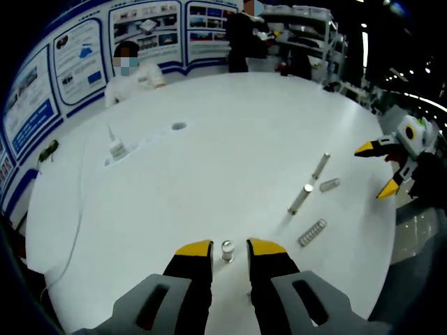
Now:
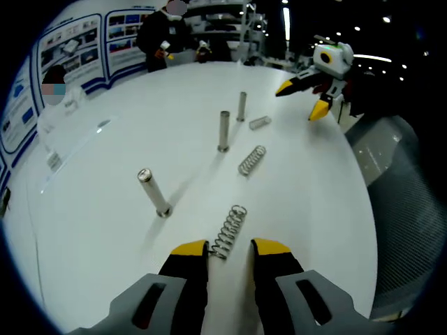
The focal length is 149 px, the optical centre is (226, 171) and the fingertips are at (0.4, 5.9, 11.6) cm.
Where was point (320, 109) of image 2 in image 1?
[390, 190]
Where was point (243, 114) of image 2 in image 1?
[319, 173]
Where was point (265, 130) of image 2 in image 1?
[332, 193]
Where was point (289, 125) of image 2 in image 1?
[353, 191]
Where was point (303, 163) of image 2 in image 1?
[350, 243]
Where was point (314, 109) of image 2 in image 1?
[385, 188]
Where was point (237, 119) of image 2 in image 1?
[313, 176]
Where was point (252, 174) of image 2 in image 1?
[308, 244]
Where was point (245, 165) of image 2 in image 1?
[305, 238]
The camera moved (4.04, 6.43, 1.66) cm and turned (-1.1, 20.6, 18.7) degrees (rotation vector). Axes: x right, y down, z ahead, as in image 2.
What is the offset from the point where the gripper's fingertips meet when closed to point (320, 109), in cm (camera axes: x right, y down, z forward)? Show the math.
Match in image 1: (390, 190)
Lens distortion: too large to triangulate
Depth ≈ 19.8 cm
Right of the camera ≈ 15.9 cm
Down from the camera ≈ -10.5 cm
Offset = (right, down, depth) - fingertips = (15.9, -10.5, 19.8) - (0.4, 5.9, 11.6) = (15.5, -16.4, 8.2) cm
Between the fingers? no
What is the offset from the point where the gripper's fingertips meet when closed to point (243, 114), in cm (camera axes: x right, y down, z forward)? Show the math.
Match in image 1: (319, 173)
Lens distortion: significant, but it mostly cancels in the depth
With the camera's turn undone = (319, 173) rotated by (1.1, -20.6, -18.7) degrees = (253, 152)
Disparity in y = 152 - 114 = 38 px
Pixels from centre = 152 - 171 = -19 px
Depth = (focal length · move down - pixels from centre · move ahead) / disparity = (149 · 6.43 - (-19) · 1.66) / 38 = (958.07 - (-31.54)) / 38 = 989.61 / 38 = 26.0 cm
Right of the camera ≈ 3.1 cm
Down from the camera ≈ -10.5 cm
Offset = (right, down, depth) - fingertips = (3.1, -10.5, 26.0) - (0.4, 5.9, 11.6) = (2.7, -16.4, 14.4) cm
Between the fingers? no
